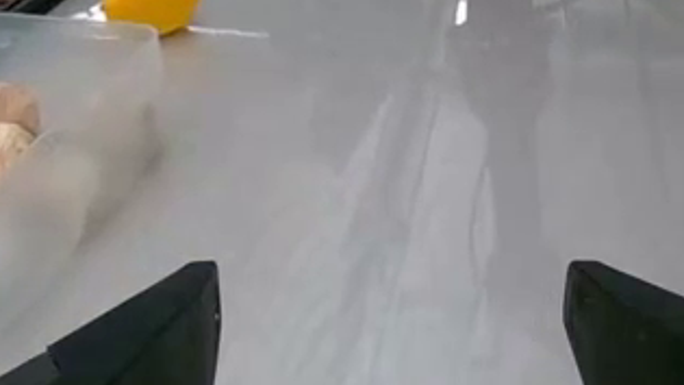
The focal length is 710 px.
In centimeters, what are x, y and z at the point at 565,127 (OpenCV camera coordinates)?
(12.8, -3.8, 40.6)

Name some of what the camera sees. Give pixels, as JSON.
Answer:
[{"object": "pale garlic bulbs", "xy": [1, 153]}]

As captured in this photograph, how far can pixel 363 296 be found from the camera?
0.308 m

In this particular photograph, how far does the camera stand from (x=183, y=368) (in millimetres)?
88

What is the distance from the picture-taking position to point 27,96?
1.303 feet

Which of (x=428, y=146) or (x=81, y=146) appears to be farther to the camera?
(x=428, y=146)

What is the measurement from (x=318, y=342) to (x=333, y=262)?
0.155 feet

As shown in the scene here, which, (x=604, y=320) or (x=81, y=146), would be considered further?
(x=81, y=146)

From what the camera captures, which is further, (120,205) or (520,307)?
(120,205)

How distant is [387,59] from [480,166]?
5.34 inches

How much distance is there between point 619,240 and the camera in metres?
0.328

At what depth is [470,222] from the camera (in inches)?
13.52

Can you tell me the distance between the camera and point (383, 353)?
0.282 meters

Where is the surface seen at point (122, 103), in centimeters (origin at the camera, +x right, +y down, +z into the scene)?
(-11.3, -4.6, 36.0)

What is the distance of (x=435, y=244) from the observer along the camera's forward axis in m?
0.332

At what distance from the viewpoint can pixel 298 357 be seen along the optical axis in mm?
283

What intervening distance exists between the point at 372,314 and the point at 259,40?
0.283 meters
